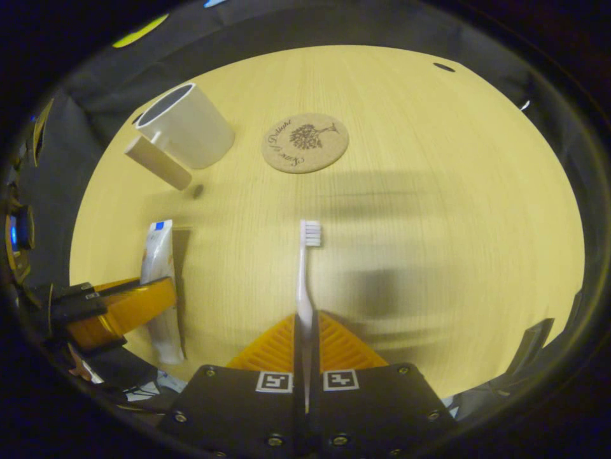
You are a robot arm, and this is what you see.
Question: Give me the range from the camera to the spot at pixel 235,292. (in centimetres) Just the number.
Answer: 14.2

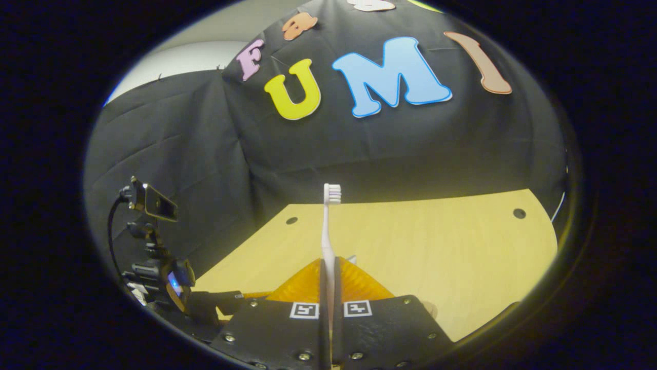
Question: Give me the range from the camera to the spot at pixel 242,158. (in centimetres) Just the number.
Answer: 93.7

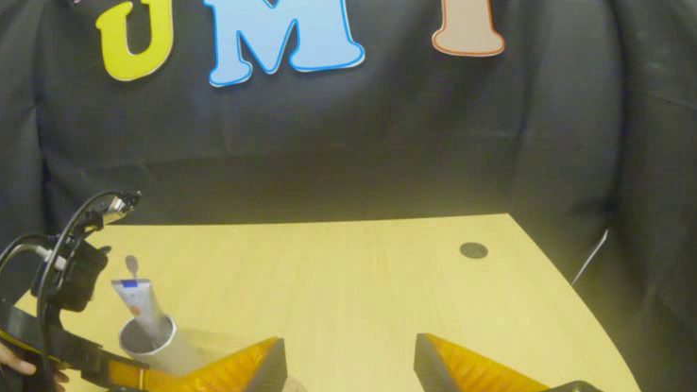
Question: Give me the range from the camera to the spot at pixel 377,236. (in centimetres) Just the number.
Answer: 56.5

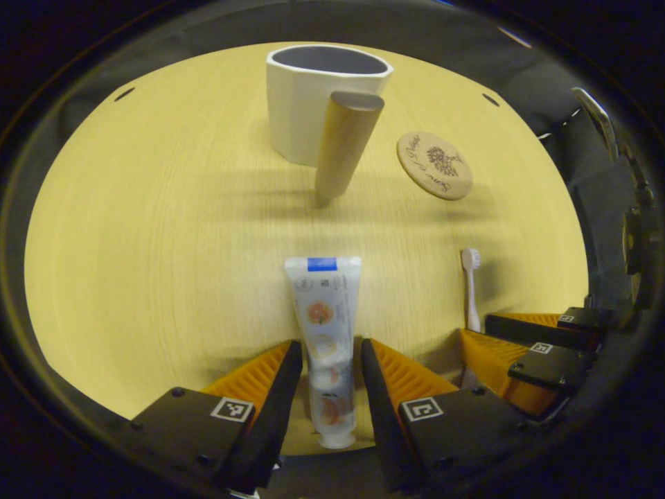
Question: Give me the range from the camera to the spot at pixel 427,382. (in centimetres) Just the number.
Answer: 8.2

